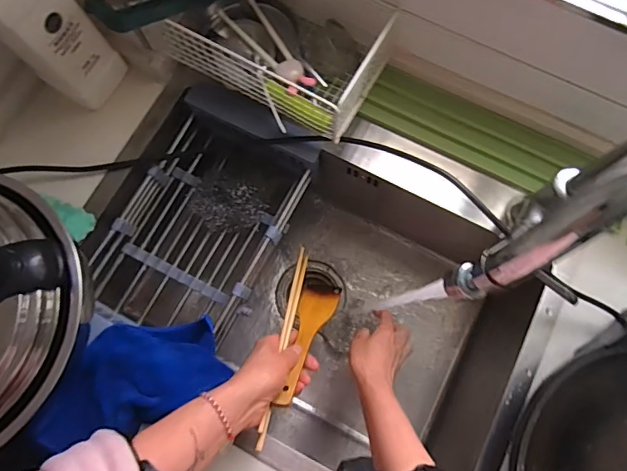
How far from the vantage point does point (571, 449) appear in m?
0.477

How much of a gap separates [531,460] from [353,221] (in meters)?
0.427

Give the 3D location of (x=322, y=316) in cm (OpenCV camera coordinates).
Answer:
(1.4, 10.5, 62.3)

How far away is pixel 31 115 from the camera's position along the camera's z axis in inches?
25.34

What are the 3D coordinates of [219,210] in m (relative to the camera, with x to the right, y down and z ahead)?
(-0.126, -0.036, 0.648)

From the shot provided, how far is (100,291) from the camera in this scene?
0.660m

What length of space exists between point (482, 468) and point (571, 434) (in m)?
0.107

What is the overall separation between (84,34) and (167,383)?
0.402 m

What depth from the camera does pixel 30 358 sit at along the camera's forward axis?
0.467 meters

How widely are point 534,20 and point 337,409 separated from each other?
63.0 centimetres

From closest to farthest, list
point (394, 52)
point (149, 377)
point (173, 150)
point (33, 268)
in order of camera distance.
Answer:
point (33, 268) < point (149, 377) < point (394, 52) < point (173, 150)

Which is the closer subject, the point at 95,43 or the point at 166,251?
the point at 95,43

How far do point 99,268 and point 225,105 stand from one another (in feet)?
0.889

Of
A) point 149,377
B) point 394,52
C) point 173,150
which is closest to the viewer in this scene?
point 149,377

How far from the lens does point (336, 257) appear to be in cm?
77.6

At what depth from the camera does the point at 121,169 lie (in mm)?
620

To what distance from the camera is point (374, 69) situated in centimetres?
57.9

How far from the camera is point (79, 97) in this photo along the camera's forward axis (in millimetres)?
594

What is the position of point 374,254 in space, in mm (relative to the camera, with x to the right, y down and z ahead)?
(102, 29, 766)

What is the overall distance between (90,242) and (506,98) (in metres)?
0.548

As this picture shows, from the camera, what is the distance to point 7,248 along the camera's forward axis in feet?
1.467

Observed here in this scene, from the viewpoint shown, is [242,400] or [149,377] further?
[149,377]

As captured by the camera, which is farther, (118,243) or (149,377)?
(118,243)
